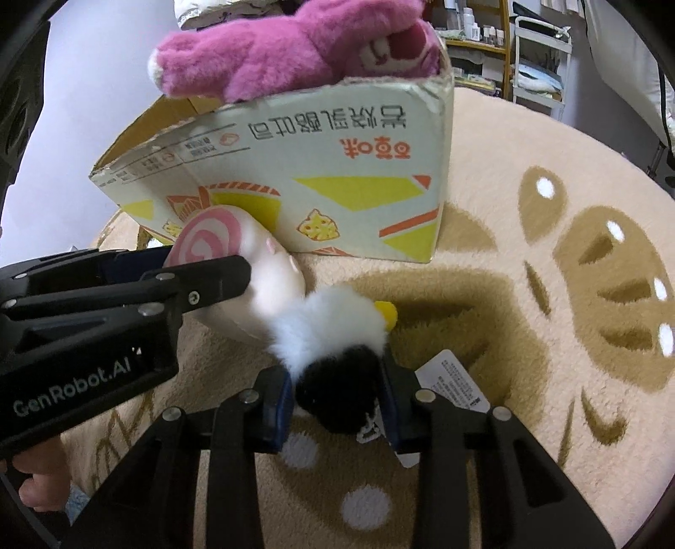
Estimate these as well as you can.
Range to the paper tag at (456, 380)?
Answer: 112 millimetres.
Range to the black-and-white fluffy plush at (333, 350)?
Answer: 96 millimetres.
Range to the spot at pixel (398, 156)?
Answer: 85 millimetres.
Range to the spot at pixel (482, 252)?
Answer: 142 millimetres.
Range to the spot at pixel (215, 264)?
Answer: 100 millimetres.
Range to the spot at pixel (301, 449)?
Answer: 115 millimetres.
